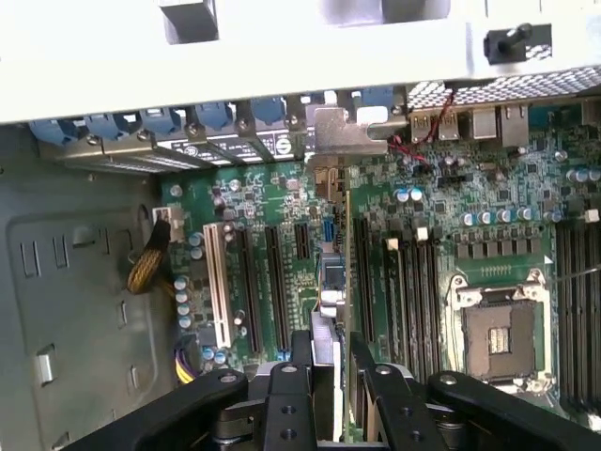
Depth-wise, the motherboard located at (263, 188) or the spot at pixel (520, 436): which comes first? the spot at pixel (520, 436)
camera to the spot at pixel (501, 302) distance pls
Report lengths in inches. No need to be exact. roughly 10 in
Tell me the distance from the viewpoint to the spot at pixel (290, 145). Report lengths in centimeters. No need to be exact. roughly 19 cm
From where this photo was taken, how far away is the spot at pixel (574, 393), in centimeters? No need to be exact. roughly 27 cm
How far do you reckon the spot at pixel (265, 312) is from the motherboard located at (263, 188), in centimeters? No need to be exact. roughly 9 cm
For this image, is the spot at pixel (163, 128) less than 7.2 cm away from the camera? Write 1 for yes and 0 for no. 0
